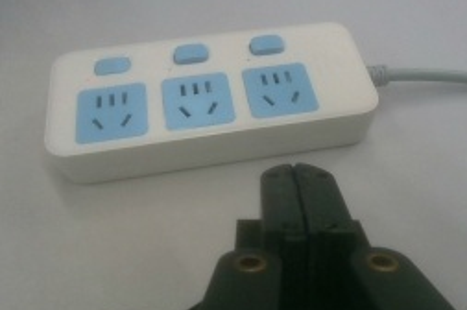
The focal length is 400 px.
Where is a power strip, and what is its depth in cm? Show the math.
Position in the image: (167, 106)
Edges: (46, 122), (367, 76)
Size in the image = √((367 - 46)² + (122 - 76)²) = 324 px
Actual size ≈ 16.4 cm
Depth = focal length × actual size / size in the image = 400 × 16.4 / 324 = 20.2 cm
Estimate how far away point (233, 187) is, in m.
0.210
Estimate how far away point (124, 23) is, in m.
0.272
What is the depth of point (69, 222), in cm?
19.8
